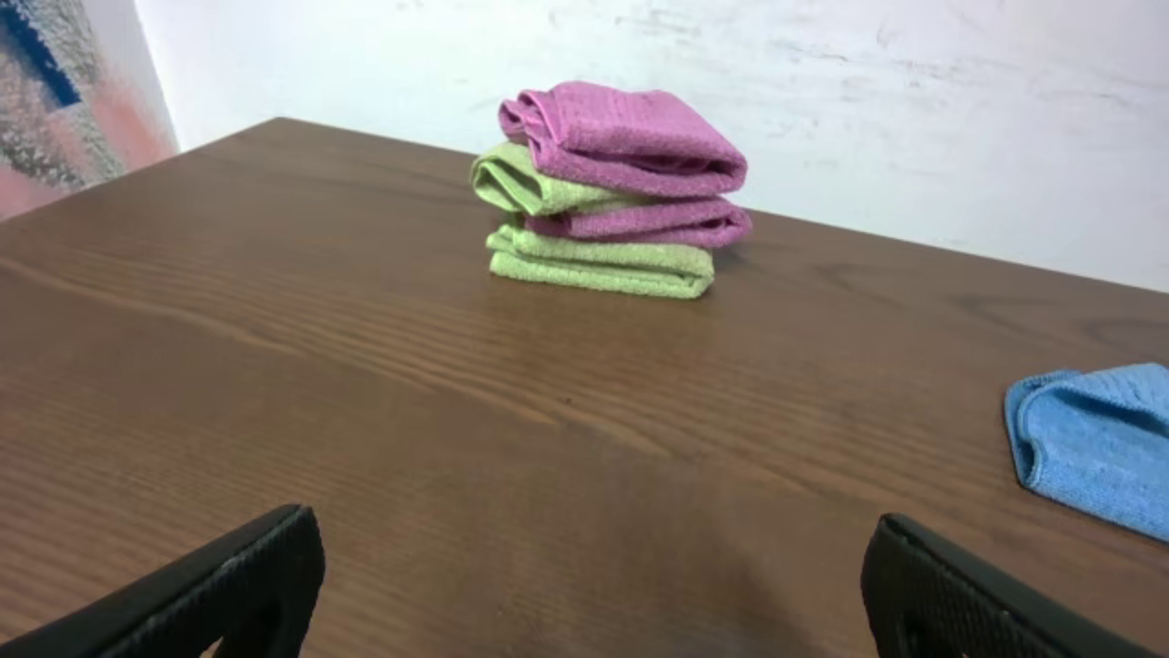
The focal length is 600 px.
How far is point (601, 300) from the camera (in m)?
0.425
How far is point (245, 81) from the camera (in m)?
0.704
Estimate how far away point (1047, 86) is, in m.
0.505
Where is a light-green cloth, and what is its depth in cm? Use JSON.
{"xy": [663, 271], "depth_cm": 42.7}
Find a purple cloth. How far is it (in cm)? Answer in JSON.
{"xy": [614, 139], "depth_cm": 36.7}
